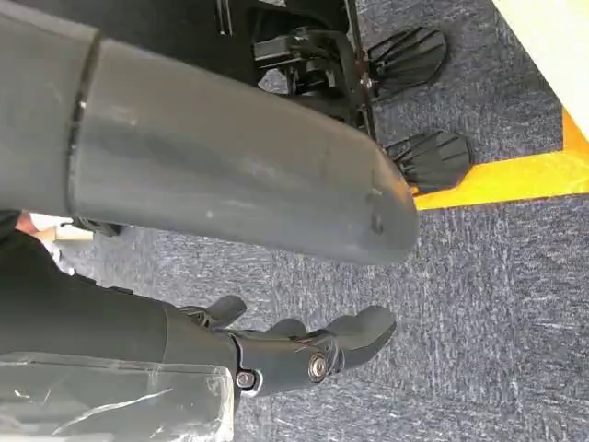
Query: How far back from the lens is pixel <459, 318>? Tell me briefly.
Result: The z-distance from the camera to pixel <459, 318> is 69.3 centimetres.
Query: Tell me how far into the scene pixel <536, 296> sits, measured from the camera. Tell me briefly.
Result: The camera is separated from pixel <536, 296> by 61.7 centimetres.
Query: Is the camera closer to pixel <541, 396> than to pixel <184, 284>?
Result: yep
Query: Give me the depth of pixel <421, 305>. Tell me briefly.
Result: The range from the camera to pixel <421, 305> is 73.8 centimetres.
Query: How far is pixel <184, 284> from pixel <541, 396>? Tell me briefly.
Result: Straight-line distance, pixel <184, 284> to pixel <541, 396>: 93.8 centimetres.
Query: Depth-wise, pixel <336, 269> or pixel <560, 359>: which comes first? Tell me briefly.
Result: Looking at pixel <336, 269> and pixel <560, 359>, the camera sits closer to pixel <560, 359>.
